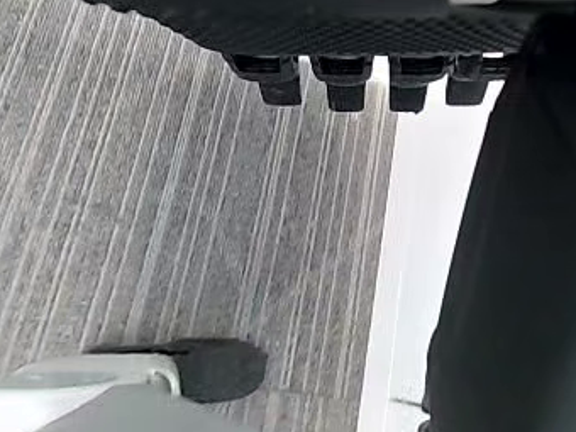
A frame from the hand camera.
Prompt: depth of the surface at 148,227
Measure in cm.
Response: About 65.3 cm.

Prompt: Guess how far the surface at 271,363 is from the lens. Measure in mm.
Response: About 639 mm.

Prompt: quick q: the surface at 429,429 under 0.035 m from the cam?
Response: No.

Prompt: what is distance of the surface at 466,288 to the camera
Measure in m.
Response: About 0.063 m.

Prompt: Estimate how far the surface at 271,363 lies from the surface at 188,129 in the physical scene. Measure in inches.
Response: About 12.5 in.

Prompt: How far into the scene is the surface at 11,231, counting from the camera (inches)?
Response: About 24.9 in.

